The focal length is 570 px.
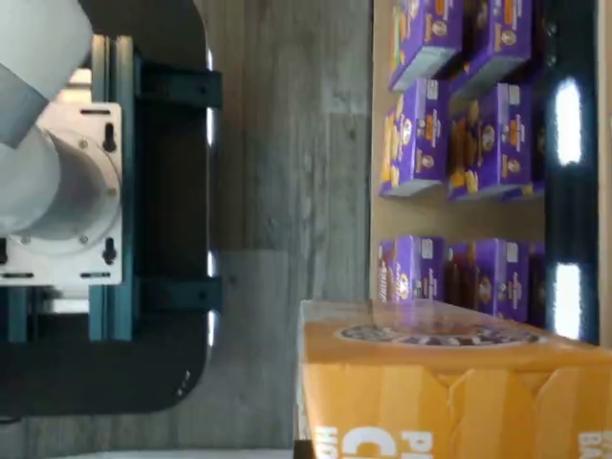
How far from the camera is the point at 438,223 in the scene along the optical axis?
0.99 metres

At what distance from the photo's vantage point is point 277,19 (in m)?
1.05

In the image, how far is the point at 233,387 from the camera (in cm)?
101.3

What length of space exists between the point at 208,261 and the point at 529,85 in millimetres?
505

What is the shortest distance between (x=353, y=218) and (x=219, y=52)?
0.38 m

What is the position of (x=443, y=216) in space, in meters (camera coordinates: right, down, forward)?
(0.222, -0.040, 0.991)

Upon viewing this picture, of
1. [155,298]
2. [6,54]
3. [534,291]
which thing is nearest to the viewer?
[6,54]

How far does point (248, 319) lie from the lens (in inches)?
40.24

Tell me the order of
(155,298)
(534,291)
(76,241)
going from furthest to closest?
(534,291) → (155,298) → (76,241)

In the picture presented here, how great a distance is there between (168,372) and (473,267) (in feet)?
1.52

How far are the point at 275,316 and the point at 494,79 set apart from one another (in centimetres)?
53.4

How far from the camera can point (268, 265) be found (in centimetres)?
103.0

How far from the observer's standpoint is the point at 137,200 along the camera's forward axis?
2.083ft

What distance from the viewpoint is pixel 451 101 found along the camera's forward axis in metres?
1.00

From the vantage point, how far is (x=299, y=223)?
104.0cm

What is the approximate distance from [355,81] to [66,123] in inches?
23.33

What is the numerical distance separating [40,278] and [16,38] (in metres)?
0.33

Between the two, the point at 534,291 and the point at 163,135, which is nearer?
the point at 163,135

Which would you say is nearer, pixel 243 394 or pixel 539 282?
pixel 539 282

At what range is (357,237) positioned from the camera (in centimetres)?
105.0

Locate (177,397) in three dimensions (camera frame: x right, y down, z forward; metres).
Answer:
(-0.160, 0.184, 0.679)

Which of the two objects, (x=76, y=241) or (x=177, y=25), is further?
(x=177, y=25)

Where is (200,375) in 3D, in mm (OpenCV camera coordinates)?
(-135, 160, 685)
